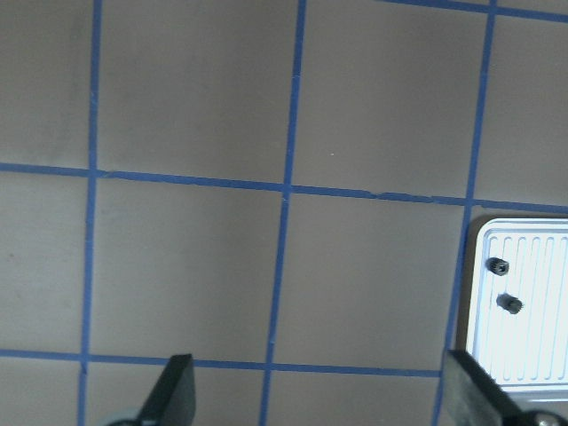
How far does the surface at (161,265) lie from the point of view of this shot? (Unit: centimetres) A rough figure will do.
Approx. 52 centimetres.

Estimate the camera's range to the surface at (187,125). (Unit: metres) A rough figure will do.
Approx. 0.50 metres.

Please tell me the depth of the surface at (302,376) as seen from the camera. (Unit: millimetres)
Approx. 557 millimetres.

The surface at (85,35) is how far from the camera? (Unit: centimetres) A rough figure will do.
Approx. 48 centimetres.

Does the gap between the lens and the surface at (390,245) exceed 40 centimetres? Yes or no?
Yes.

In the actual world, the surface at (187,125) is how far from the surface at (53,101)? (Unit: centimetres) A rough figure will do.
Approx. 16 centimetres.

